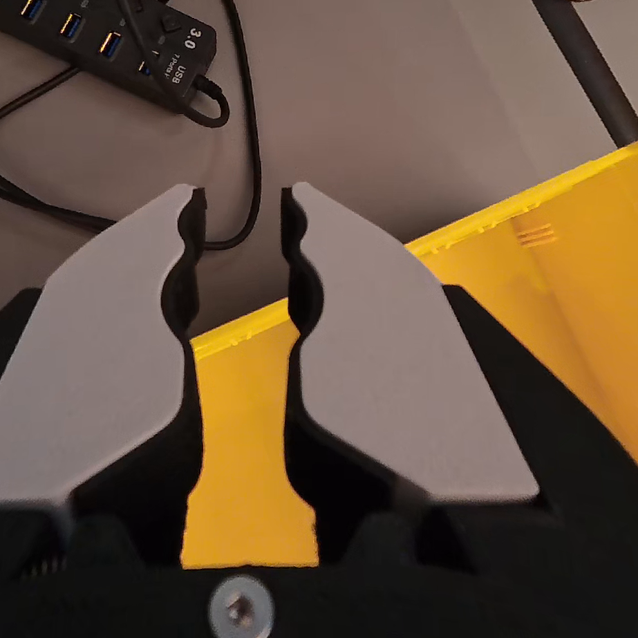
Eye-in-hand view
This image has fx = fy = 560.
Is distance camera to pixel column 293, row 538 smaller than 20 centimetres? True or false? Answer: False
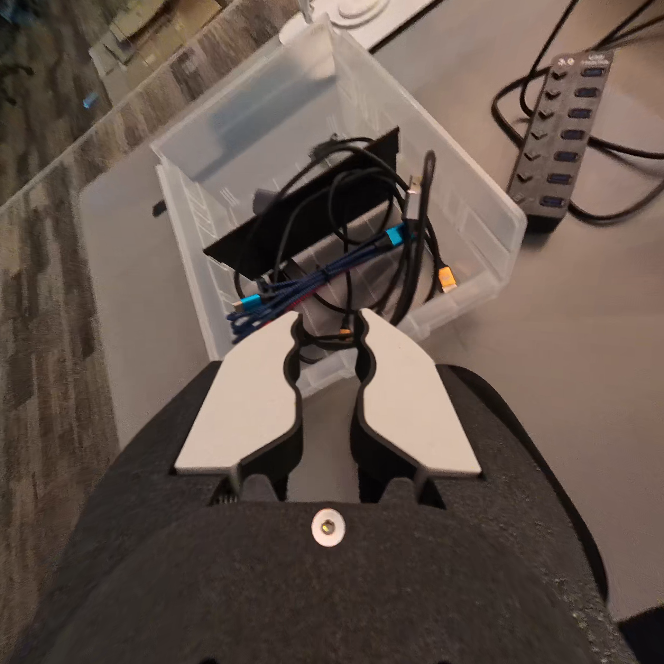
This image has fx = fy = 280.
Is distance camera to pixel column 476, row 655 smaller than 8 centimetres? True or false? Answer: True
